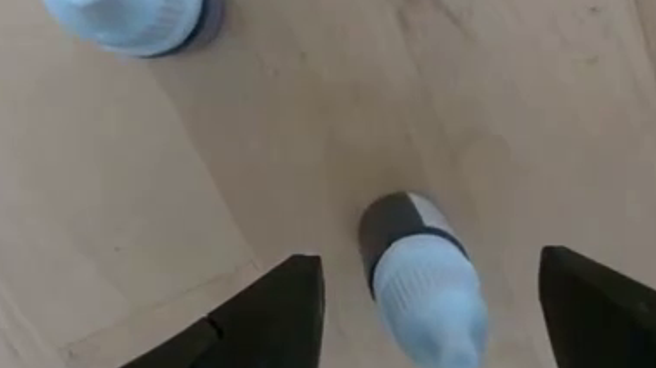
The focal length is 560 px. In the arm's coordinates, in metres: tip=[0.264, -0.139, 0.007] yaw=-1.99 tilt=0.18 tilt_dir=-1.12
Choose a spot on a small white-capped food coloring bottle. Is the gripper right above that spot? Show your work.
Small white-capped food coloring bottle: pixel (421, 279)
Spot straight below the gripper: (435, 267)
Error right in the picture ≈ -0.007 m
Error up in the picture ≈ 0.008 m, after correcting for the viewing angle (in raw pixels, the point is below the landing spot)
Picture right, in the arm's axes = (cos(yaw), sin(yaw)) = (cos(-1.99), sin(-1.99)) = (-0.407, -0.913)
Picture up, in the arm's axes = (-sin(yaw), cos(yaw)) = (0.913, -0.407)
Move = error right * picture right + error up * picture up = -0.007 * (-0.407, -0.913) + 0.008 * (0.913, -0.407) = (0.010, 0.003) m
Target = tip + move = (0.264, -0.139) + (0.010, 0.003) = (0.274, -0.136) m
Length of the move = sqrt(0.010^2 + 0.003^2) = 0.010 m
Lined up (within 0.02 m)? 0.010 < 0.02, so yes
